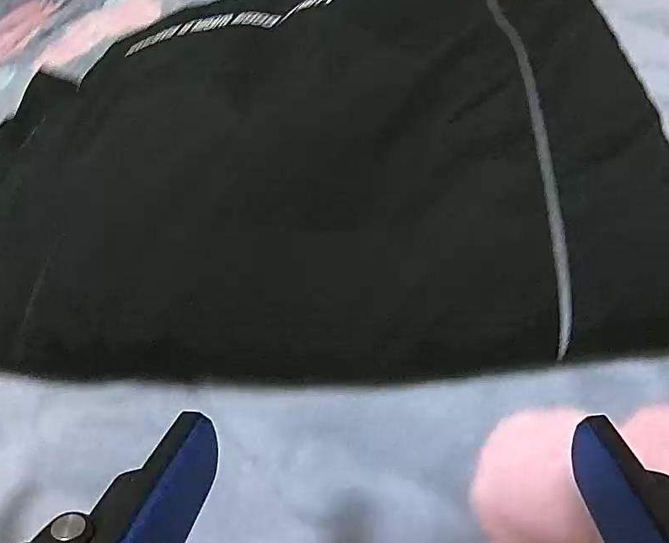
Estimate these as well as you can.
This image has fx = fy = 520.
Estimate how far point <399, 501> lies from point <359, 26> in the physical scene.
288mm
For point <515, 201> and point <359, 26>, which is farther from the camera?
Point <359, 26>
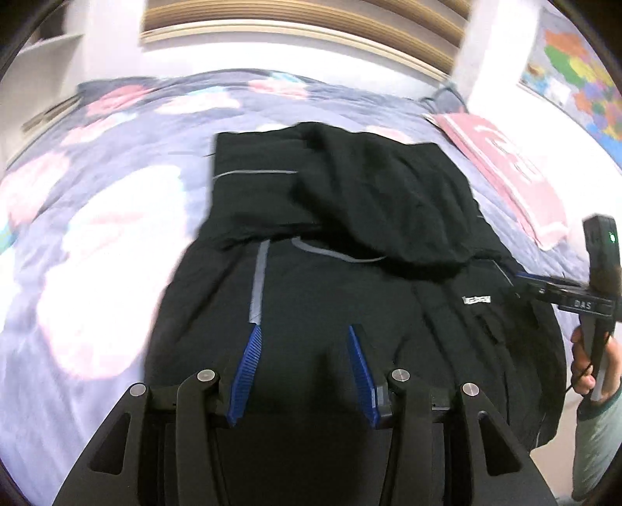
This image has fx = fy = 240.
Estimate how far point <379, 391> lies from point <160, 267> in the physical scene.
213mm
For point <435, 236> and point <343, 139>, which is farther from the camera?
Point <343, 139>
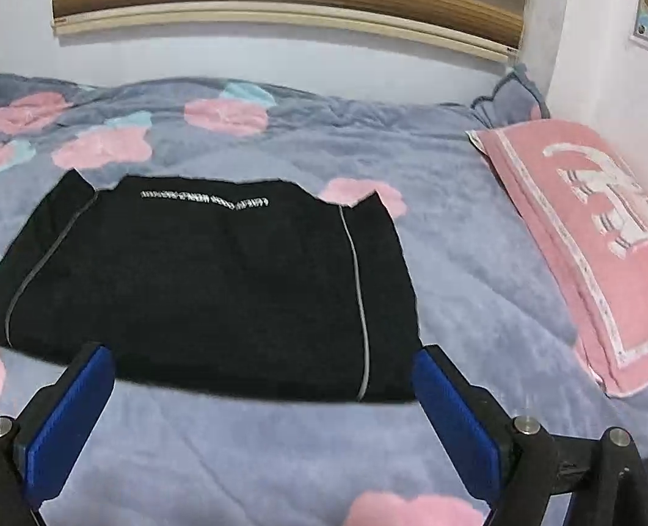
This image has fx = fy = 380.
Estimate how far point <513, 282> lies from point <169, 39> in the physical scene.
1017mm
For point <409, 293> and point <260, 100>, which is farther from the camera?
Point <260, 100>
